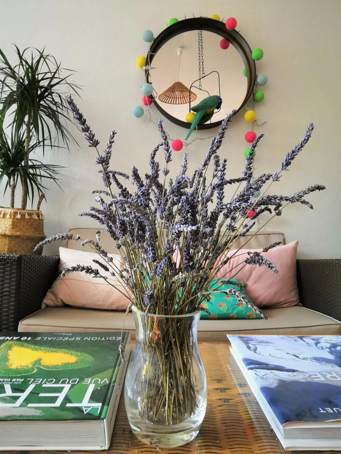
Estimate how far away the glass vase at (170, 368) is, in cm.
47.6
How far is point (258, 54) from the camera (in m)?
2.06
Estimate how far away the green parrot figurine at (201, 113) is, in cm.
204.5
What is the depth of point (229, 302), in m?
1.40
